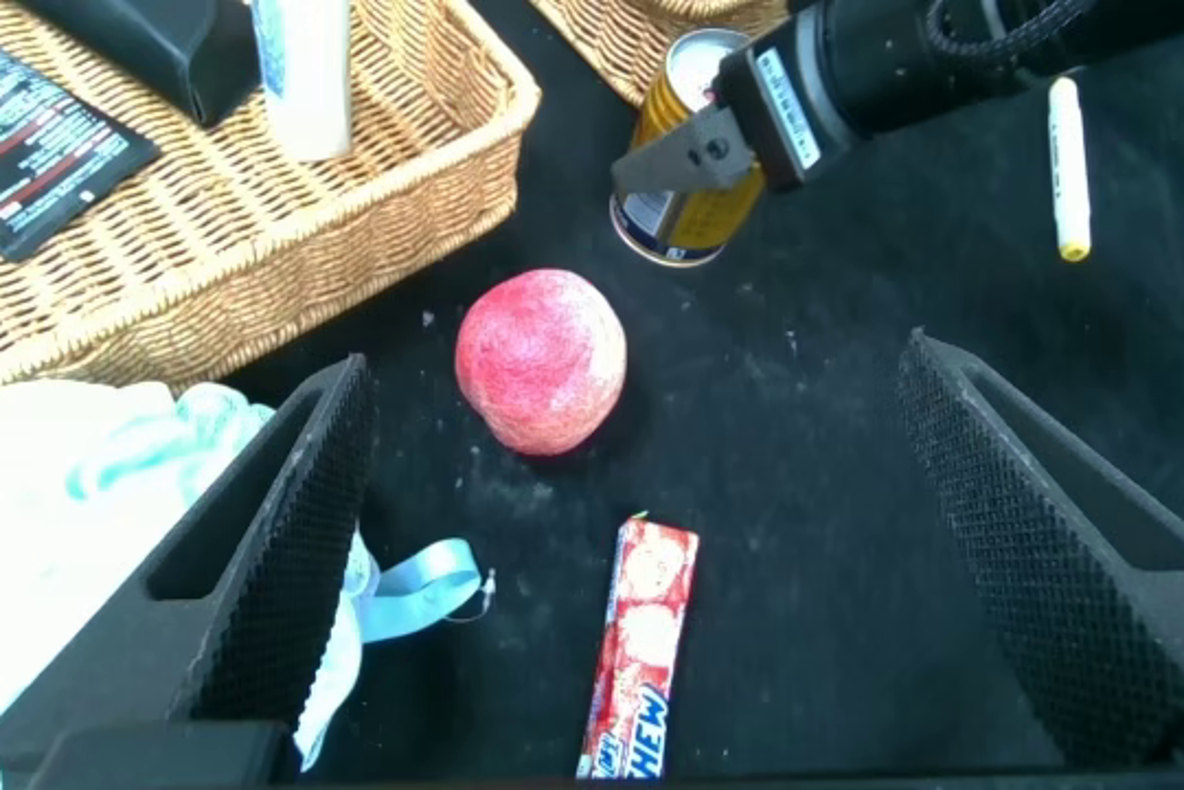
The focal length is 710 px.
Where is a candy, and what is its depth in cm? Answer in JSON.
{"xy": [652, 569], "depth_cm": 27.3}
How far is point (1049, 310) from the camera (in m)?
0.397
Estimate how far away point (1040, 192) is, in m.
0.440
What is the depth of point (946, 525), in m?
0.327
